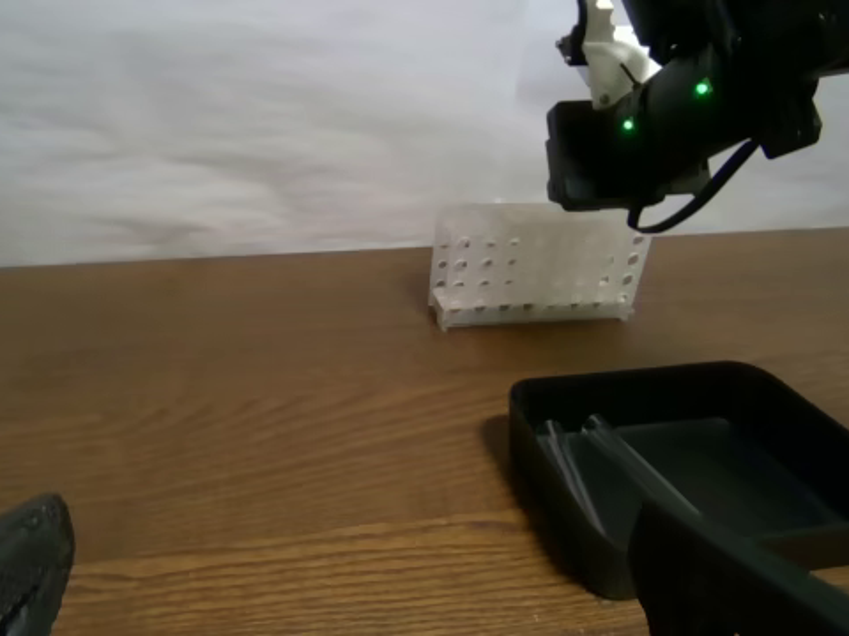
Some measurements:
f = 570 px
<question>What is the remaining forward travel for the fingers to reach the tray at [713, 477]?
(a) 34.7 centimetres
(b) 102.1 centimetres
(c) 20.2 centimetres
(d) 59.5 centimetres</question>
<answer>c</answer>
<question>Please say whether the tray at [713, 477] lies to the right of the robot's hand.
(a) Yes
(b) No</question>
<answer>a</answer>
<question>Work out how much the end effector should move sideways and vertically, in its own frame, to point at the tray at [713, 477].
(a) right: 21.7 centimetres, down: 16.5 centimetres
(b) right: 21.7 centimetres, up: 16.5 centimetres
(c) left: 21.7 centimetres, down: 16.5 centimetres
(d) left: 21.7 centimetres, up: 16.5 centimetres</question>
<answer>a</answer>
